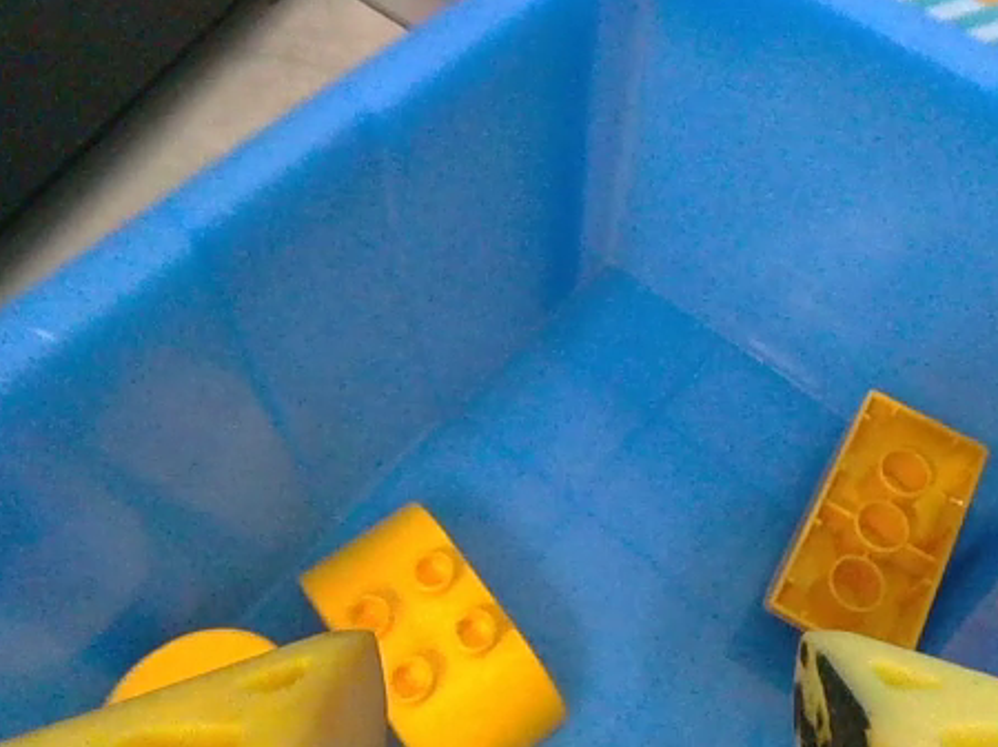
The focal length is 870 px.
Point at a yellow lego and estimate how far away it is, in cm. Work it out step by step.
Pixel: (870, 548)
Edge pixels: (814, 498), (945, 559)
Size in pixels = sqrt((945 - 814)^2 + (559 - 498)^2) = 145 px
Real size ≈ 3.2 cm
Distance from the camera = focal length * real size / size in pixels = 870 * 3.2 / 145 = 19.2 cm
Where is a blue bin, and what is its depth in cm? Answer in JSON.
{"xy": [571, 280], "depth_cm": 23.9}
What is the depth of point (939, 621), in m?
0.192
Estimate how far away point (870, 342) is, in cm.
20.7
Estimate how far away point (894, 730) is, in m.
0.068
